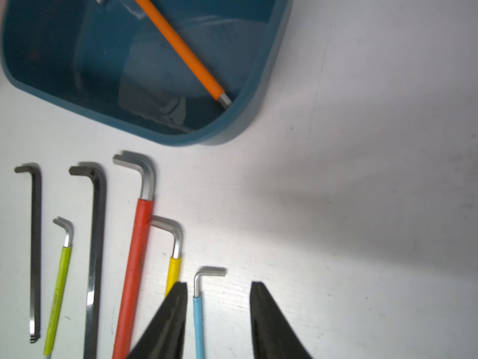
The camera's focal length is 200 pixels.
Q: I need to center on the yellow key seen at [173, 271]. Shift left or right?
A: Left.
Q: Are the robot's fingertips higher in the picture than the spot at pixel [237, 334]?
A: Yes.
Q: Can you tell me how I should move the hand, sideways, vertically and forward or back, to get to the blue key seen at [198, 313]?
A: 0.5 inches left, then 3.5 inches down, then 1.8 inches forward.
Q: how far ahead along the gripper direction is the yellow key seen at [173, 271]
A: 2.5 inches.
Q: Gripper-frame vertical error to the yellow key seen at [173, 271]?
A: 2.4 inches down.
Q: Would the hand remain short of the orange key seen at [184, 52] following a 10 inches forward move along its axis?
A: No.
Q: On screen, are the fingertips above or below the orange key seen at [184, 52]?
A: Below.
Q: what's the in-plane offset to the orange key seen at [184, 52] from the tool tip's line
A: 1.0 inches left, then 4.0 inches up.
